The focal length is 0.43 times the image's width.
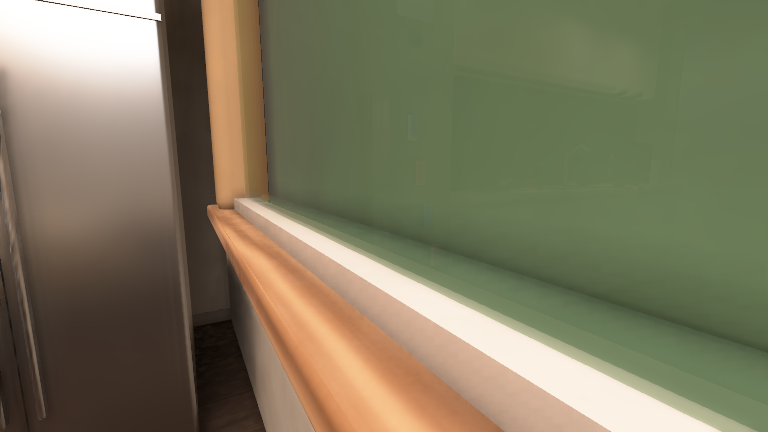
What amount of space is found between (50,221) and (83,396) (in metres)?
0.607

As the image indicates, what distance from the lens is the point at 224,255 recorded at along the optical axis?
2.523 m

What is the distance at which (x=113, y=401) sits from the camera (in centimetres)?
121.8

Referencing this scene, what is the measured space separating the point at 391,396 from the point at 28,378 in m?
1.527

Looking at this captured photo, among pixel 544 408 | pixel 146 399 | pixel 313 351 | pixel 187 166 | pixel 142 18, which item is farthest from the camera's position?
pixel 187 166

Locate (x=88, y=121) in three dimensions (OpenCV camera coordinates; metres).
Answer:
(-0.941, -0.301, 1.094)

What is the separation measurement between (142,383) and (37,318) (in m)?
0.396

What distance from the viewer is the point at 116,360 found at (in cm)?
120.8

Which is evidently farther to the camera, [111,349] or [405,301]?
[111,349]

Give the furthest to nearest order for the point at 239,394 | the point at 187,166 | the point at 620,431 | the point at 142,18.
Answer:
1. the point at 187,166
2. the point at 239,394
3. the point at 142,18
4. the point at 620,431

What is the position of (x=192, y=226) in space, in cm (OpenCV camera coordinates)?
(-133.6, 7.3, 239.7)

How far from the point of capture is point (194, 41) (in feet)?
7.456

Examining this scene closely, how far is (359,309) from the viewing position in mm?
272

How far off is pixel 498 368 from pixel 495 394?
0.043 feet

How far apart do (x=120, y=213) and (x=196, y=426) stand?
2.907 feet

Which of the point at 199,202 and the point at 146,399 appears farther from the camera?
the point at 199,202

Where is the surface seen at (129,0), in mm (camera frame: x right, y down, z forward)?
(-821, -695, 1108)

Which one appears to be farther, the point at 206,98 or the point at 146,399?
the point at 206,98

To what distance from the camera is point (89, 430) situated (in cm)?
119.3

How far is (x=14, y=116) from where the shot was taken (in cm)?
101.0

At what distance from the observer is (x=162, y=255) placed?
4.065 ft

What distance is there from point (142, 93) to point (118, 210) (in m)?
0.402

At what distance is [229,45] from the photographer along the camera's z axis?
0.888 m
